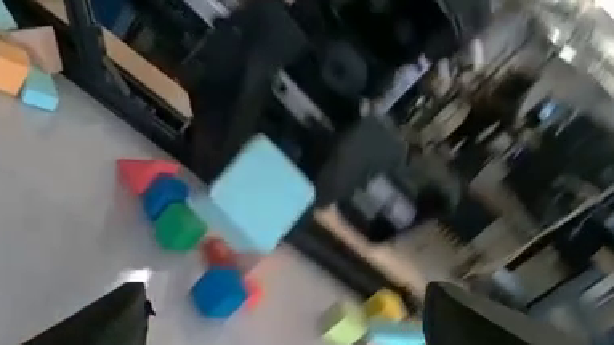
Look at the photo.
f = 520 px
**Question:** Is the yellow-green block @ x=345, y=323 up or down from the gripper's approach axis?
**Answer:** Move down.

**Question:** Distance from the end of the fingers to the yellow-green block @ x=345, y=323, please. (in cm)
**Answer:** Estimated at 41.2 cm.

